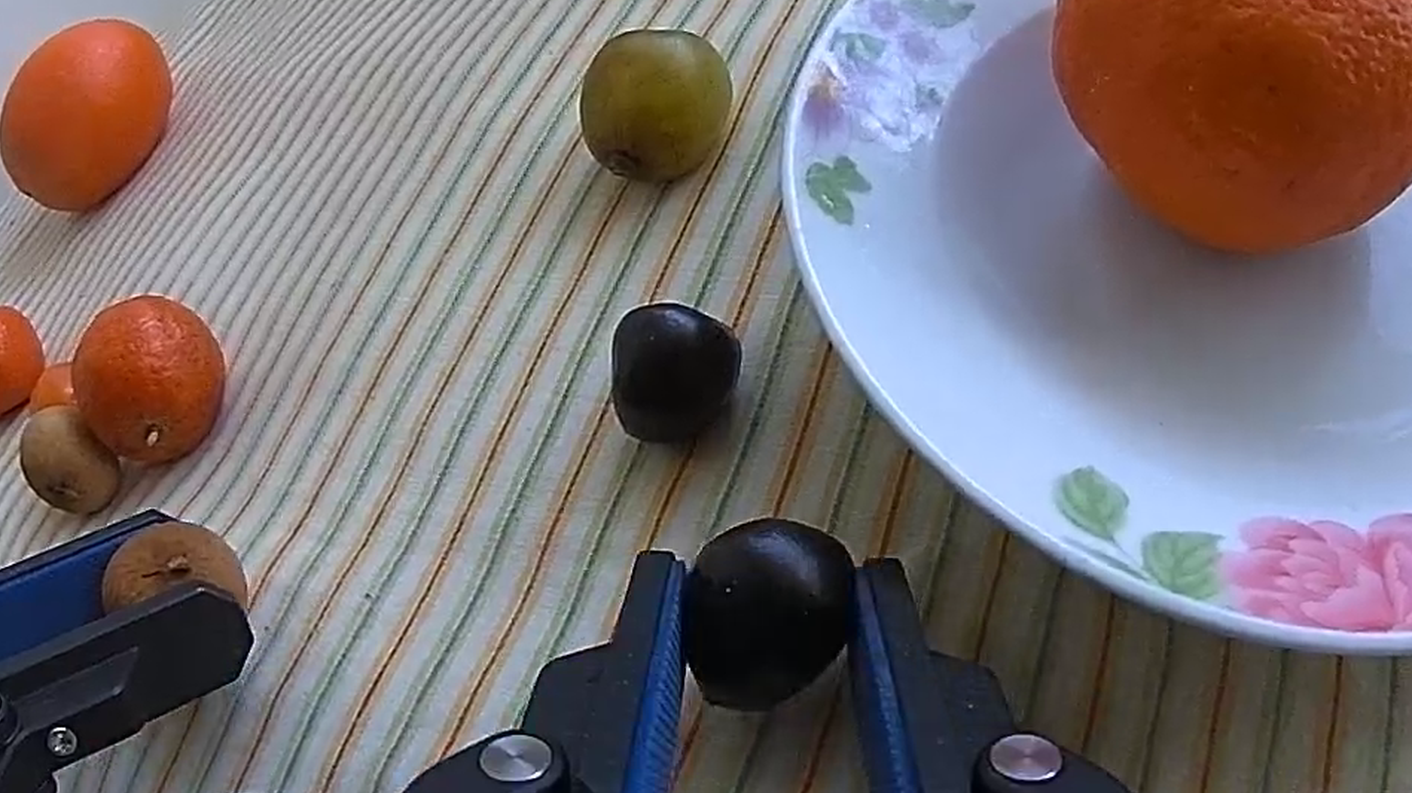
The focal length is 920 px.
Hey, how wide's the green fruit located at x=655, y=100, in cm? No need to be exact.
3cm.

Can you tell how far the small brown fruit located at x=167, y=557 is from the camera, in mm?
131mm.

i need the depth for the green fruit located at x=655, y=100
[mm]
183mm.

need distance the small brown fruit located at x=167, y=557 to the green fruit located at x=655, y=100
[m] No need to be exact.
0.13m.

